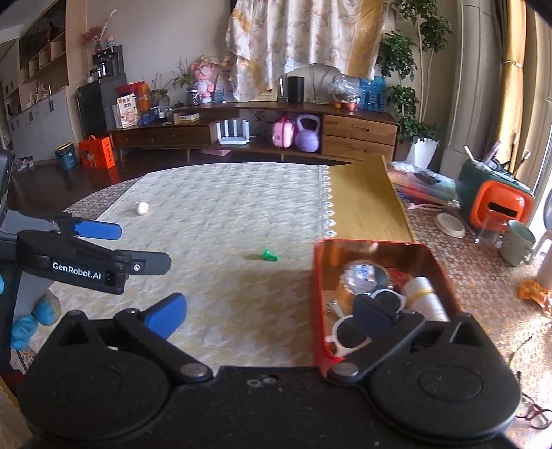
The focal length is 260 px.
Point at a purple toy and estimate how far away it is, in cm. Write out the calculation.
Pixel: (307, 141)
Endpoints: (297, 132), (318, 133)
Span in pixels = √((318 − 297)² + (133 − 132)²) = 21 px
Actual span ≈ 14.4 cm
Depth = focal length × actual span / span in pixels = 260 × 14.4 / 21 = 178.3 cm
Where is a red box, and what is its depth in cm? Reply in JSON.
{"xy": [96, 152], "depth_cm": 202.0}
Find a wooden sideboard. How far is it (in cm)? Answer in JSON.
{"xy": [351, 136], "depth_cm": 155.3}
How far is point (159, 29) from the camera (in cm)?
161.5
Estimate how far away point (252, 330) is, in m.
0.307
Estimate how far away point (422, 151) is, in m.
1.456
